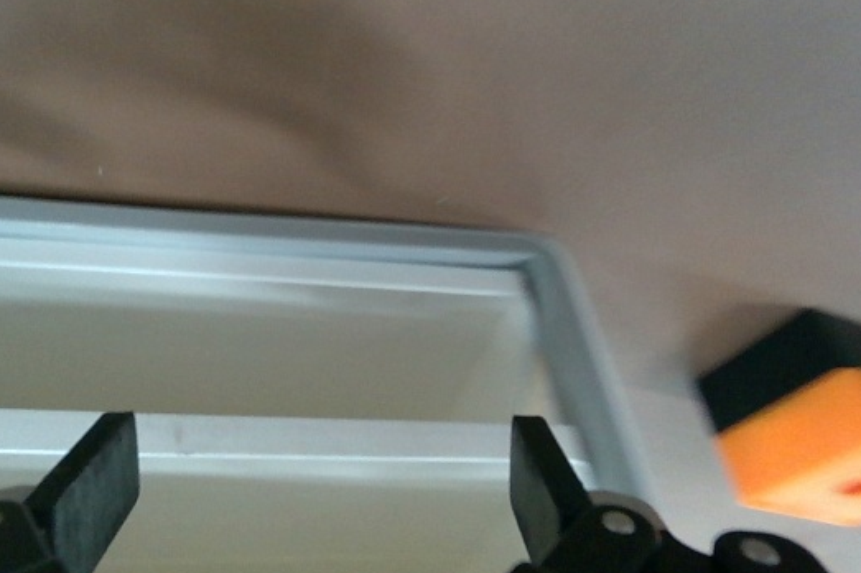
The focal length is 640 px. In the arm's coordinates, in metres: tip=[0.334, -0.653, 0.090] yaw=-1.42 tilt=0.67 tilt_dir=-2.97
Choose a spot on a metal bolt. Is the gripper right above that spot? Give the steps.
Metal bolt: pixel (756, 549)
Spot straight below the gripper: (329, 191)
Error right in the image ≈ 0.068 m
Error up in the image ≈ 0.055 m (as if seen from straight overhead; perspective puts the point's pixel below the landing spot)
Image right, in the arm's axes = (cos(yaw), sin(yaw)) = (cos(-1.42), sin(-1.42)) = (0.150, -0.989)
Image up, in the arm's axes = (-sin(yaw), cos(yaw)) = (0.989, 0.150)
Move = error right * image right + error up * image up = 0.068 * (0.150, -0.989) + 0.055 * (0.989, 0.150) = (0.065, -0.059) m
Target = tip + move = (0.334, -0.653) + (0.065, -0.059) = (0.399, -0.712) m
Distance to move = sqrt(0.065^2 + (-0.059)^2) = 0.088 m
Lined up (within 0.02 m)? 0.088 >= 0.02, so no
